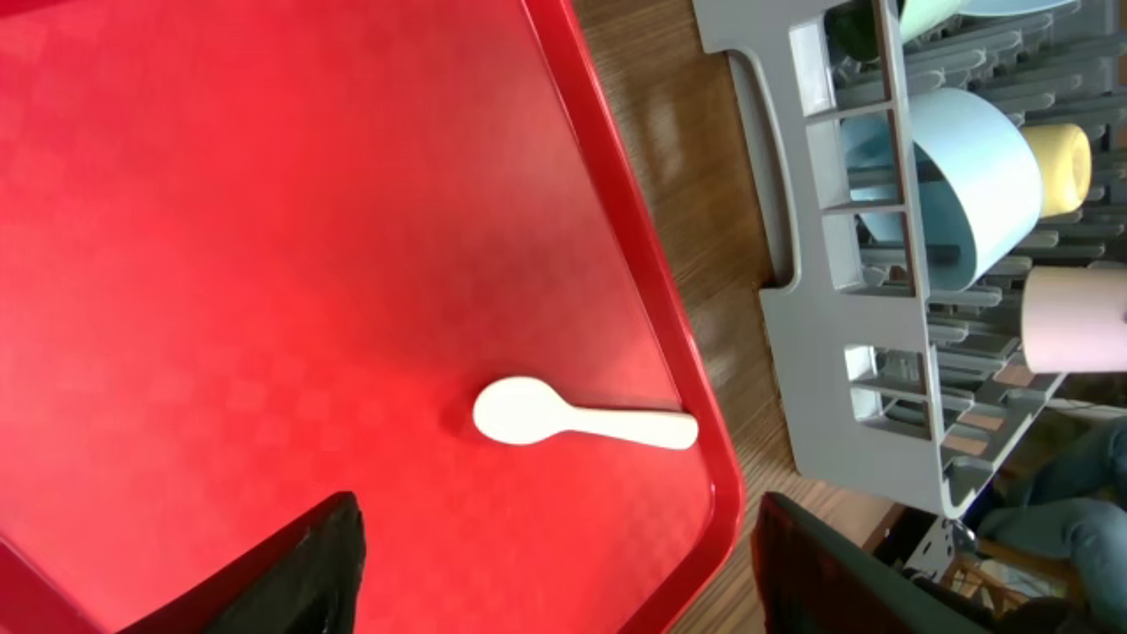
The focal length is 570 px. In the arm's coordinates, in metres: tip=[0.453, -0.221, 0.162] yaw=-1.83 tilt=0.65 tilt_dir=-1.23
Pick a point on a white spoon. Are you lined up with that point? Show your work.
White spoon: pixel (581, 420)
Spot straight below the gripper: (346, 362)
Error right in the picture ≈ 0.117 m
Error up in the picture ≈ -0.040 m
Picture right, in the arm's axes = (cos(yaw), sin(yaw)) = (cos(-1.83), sin(-1.83)) = (-0.256, -0.967)
Picture up, in the arm's axes = (-sin(yaw), cos(yaw)) = (0.967, -0.256)
Move = error right × picture right + error up × picture up = 0.117 × (-0.256, -0.967) + (-0.040) × (0.967, -0.256) = (-0.069, -0.103) m
New position = tip + move = (0.453, -0.221) + (-0.069, -0.103) = (0.384, -0.324) m
Distance to move = √((-0.069)² + (-0.103)²) = 0.124 m
Lined up (within 0.02 m)? 0.124 ≥ 0.02, so no
